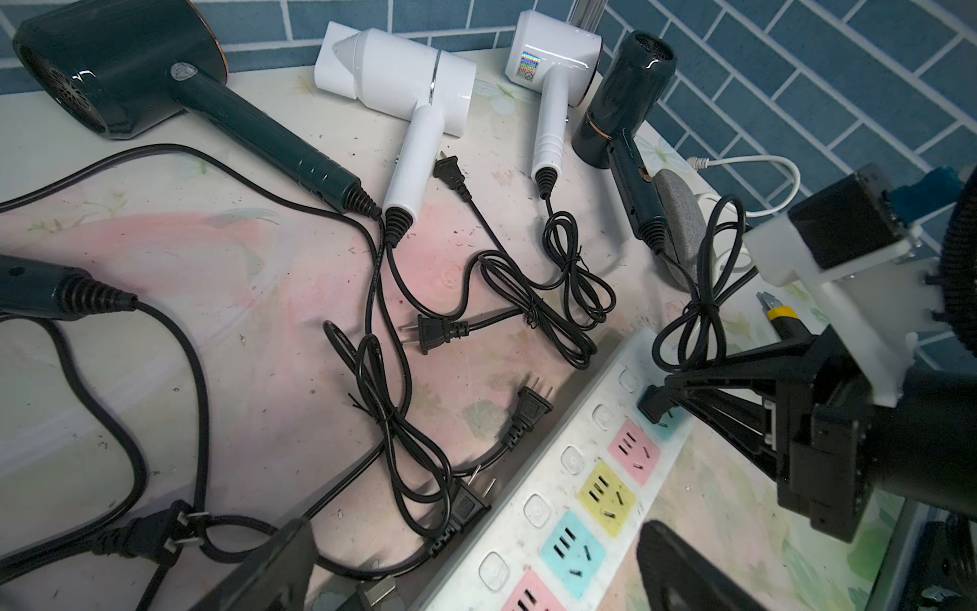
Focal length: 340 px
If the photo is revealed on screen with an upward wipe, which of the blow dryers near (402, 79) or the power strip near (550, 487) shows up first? the power strip
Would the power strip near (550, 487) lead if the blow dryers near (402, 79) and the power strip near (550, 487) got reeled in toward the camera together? yes
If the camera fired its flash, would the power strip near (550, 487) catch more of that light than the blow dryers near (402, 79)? yes
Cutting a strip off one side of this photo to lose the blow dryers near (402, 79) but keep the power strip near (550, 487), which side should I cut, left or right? left
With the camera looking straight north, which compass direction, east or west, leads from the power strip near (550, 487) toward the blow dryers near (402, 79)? west
